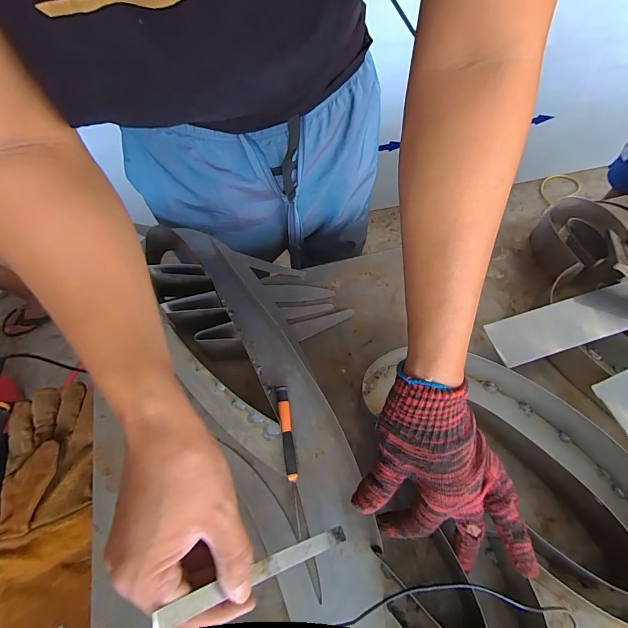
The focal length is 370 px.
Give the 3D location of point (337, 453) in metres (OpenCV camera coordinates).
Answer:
(0.025, 0.147, 0.389)

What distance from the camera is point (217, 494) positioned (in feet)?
0.754

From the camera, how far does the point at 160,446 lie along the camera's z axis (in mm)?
225

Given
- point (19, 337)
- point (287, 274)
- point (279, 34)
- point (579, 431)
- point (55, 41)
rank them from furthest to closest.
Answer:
point (19, 337) > point (287, 274) > point (579, 431) > point (279, 34) > point (55, 41)

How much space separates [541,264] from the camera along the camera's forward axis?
19.05 inches

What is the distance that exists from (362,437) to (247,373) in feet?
0.497

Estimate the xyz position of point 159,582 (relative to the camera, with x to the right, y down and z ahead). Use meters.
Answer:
(-0.088, 0.153, 0.210)

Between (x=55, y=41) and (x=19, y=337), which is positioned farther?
(x=19, y=337)

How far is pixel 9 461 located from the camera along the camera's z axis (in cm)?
53.3

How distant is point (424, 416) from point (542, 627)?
0.188m

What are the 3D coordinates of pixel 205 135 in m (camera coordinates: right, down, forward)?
(-0.136, -0.225, 0.466)

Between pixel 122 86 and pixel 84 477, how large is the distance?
501 millimetres

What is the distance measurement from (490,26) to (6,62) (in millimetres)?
293

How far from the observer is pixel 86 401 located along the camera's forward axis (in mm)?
571

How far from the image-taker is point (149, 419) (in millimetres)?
232

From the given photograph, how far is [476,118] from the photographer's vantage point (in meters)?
0.250

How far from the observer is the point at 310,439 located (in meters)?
0.397

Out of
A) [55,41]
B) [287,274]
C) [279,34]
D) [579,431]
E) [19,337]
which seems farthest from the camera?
[19,337]

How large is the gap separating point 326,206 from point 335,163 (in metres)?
0.071

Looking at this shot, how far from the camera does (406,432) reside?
0.292 meters

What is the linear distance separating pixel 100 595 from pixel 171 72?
0.438 meters

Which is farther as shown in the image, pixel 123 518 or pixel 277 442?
pixel 277 442

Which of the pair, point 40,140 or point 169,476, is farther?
point 40,140
